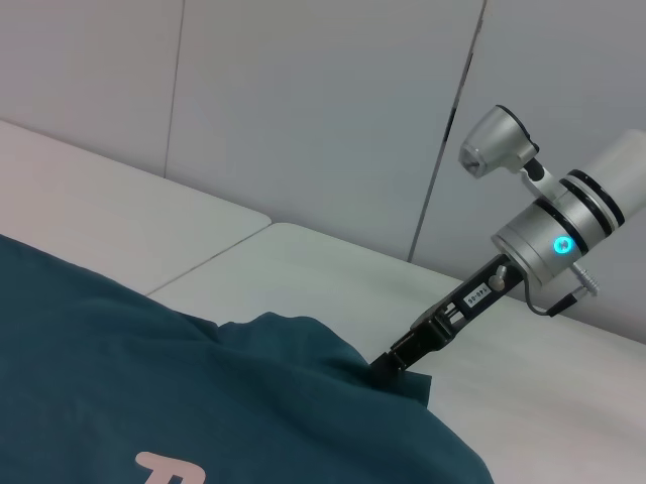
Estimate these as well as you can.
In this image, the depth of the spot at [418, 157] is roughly 30.3 inches.
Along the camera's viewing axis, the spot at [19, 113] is 38.6 inches out.
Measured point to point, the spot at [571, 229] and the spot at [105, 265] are 17.3 inches apart.
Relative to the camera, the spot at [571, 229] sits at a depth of 18.1 inches.
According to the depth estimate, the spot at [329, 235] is 33.2 inches from the camera.
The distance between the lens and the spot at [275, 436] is 17.4 inches.
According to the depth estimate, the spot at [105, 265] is 24.8 inches from the camera.
